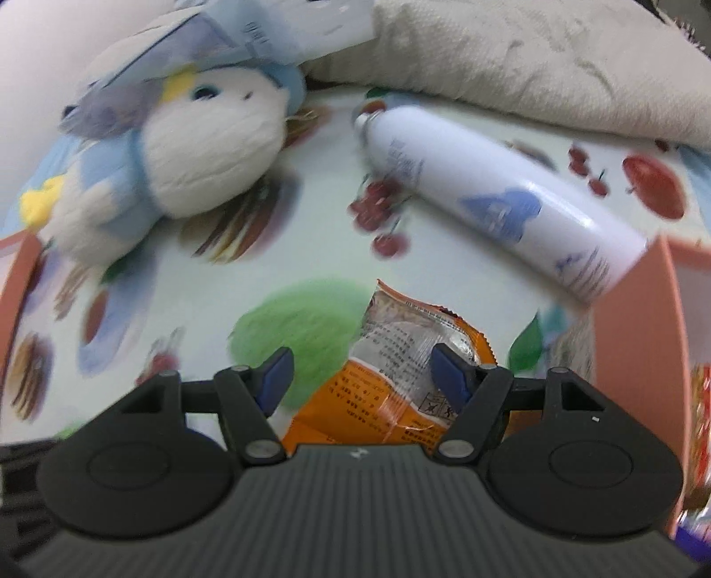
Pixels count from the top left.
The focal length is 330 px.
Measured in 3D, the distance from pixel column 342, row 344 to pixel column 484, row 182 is 13 cm.
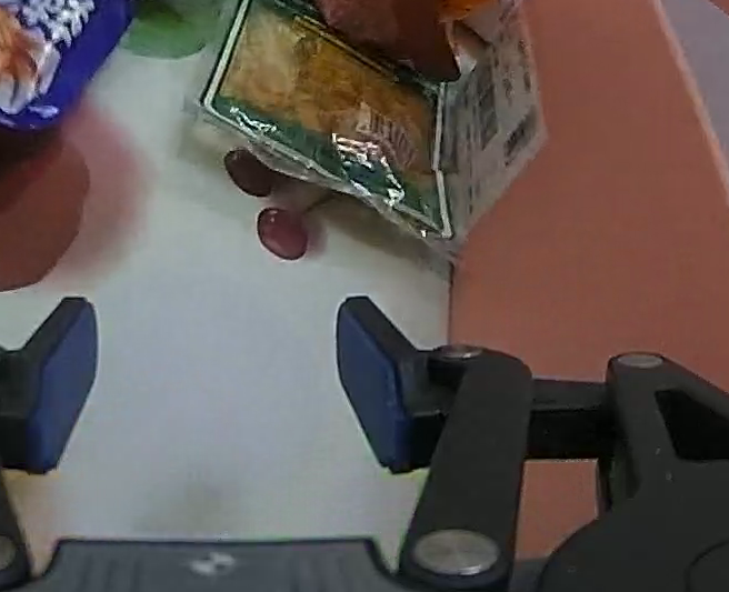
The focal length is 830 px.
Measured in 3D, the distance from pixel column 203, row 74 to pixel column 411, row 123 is 8 cm.
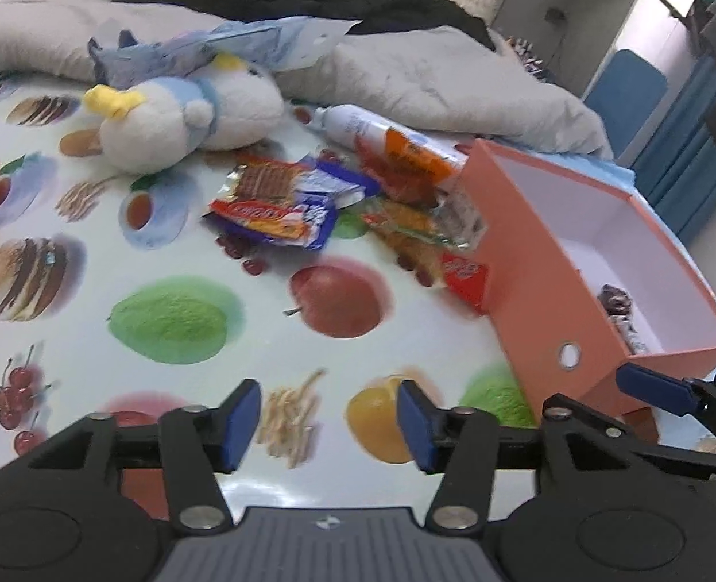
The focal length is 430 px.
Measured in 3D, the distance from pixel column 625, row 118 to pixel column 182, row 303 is 207 cm.
